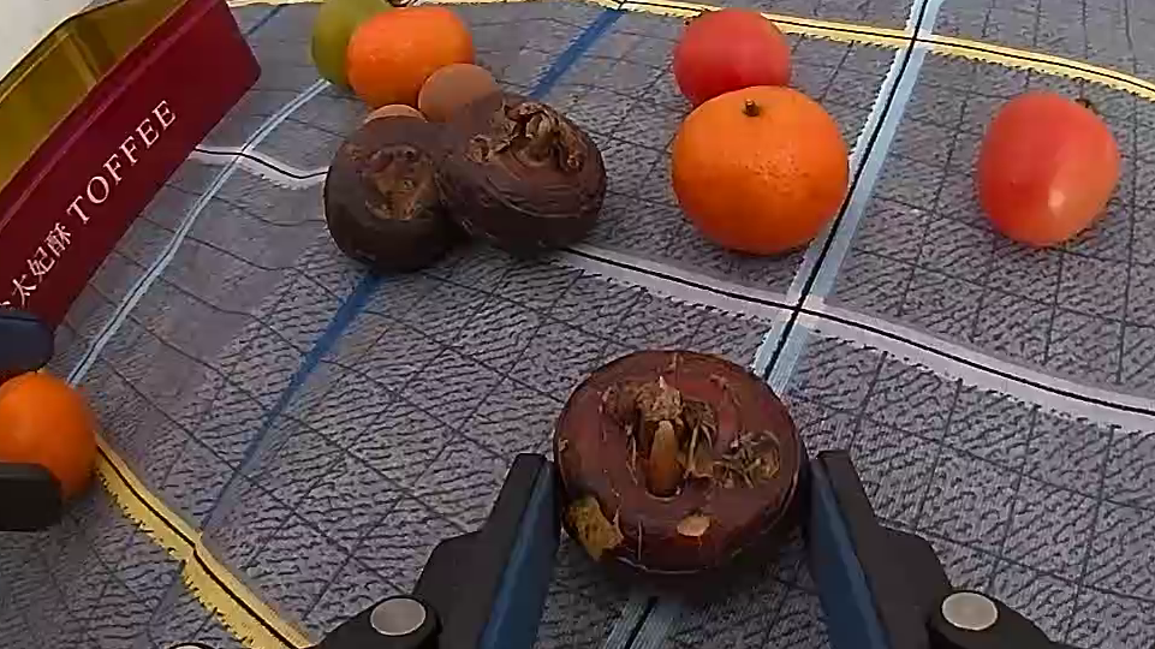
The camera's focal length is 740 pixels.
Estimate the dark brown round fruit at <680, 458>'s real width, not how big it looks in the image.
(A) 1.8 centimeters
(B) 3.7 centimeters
(B)
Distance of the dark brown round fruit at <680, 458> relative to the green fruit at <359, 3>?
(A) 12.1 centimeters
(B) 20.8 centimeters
(B)
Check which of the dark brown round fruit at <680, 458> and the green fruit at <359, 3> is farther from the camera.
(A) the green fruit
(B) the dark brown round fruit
(A)
